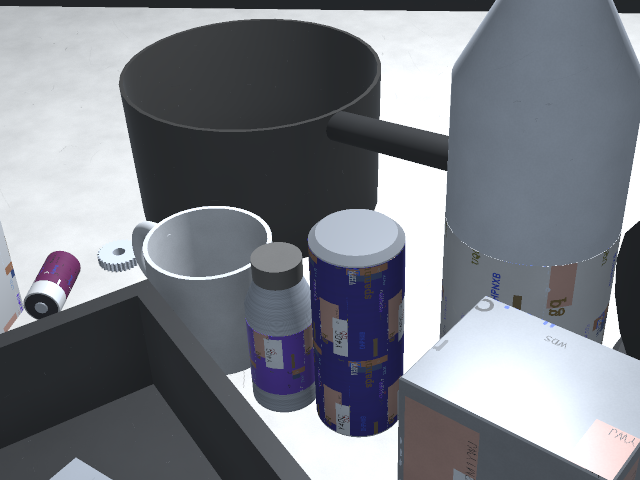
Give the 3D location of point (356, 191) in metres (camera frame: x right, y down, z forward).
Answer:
(0.028, -0.037, 0.737)

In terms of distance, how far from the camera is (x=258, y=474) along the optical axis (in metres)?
0.490

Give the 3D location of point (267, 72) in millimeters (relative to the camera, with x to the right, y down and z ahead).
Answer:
(-46, -146, 849)

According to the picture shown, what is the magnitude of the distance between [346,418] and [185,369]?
100 millimetres

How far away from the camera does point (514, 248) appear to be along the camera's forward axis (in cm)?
45.6

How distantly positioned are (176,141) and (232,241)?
82 millimetres

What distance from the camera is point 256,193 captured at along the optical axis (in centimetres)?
69.2

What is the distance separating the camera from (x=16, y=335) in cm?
55.5

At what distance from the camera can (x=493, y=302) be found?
0.429 metres

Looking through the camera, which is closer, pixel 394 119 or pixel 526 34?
pixel 526 34

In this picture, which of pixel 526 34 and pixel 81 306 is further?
pixel 81 306

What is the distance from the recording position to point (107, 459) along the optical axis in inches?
22.50

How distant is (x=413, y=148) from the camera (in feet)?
2.031

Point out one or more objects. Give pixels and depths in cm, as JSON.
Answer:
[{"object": "gear", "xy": [117, 256], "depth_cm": 73.3}, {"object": "bottle", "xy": [280, 329], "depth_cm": 56.4}]

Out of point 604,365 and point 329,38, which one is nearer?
point 604,365

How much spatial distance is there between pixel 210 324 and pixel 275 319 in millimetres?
63

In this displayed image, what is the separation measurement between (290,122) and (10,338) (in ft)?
1.272

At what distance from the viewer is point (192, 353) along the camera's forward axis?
537mm
